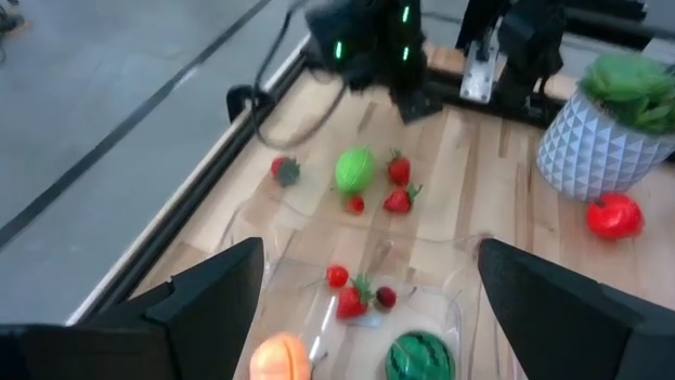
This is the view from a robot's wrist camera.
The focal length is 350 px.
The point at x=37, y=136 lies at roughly 170.1 cm from the camera.
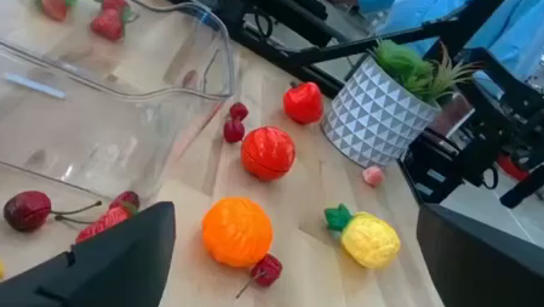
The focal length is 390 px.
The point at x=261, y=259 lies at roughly 25.0 cm from the camera.
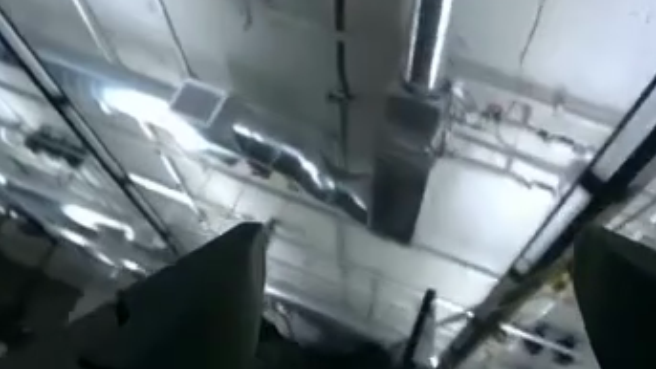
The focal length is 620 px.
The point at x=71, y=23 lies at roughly 66.9 cm from the camera.
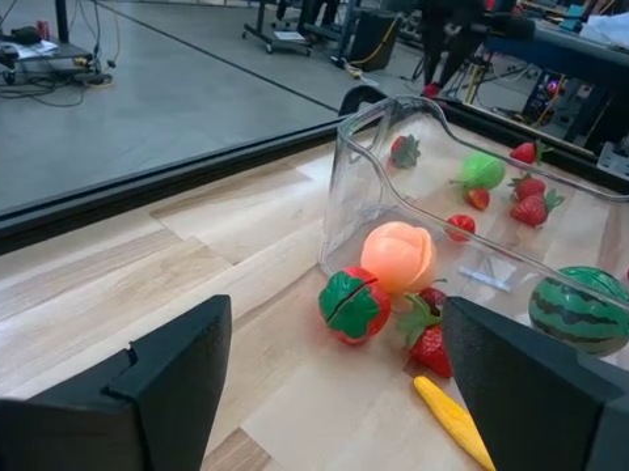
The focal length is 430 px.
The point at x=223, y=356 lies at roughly 9.5 cm from the camera.
